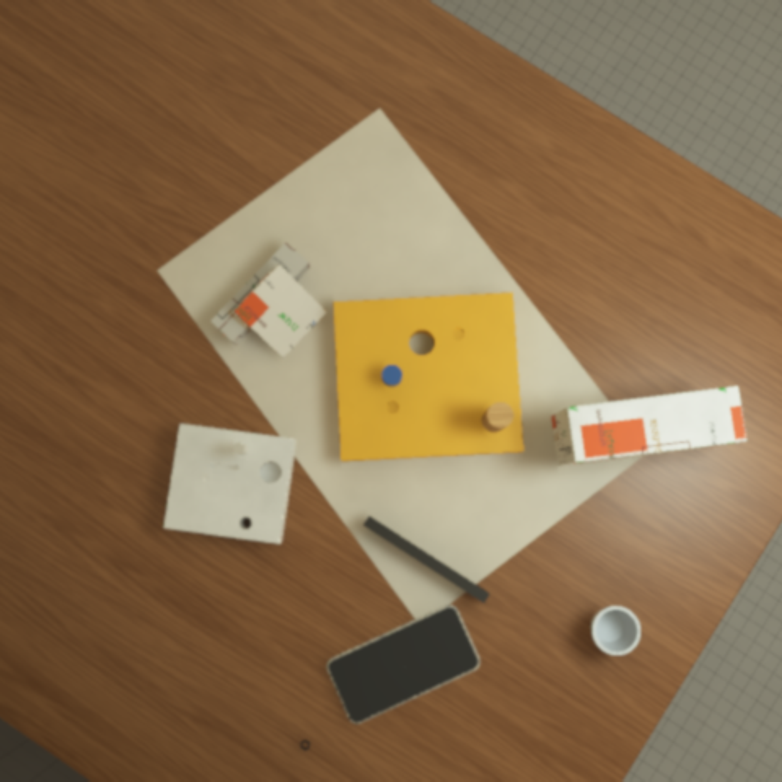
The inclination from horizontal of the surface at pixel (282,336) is 27°.
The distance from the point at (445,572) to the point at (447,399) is 0.187 metres.
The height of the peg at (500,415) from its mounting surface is 0.065 metres.
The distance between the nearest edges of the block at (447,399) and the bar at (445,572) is 0.061 metres.
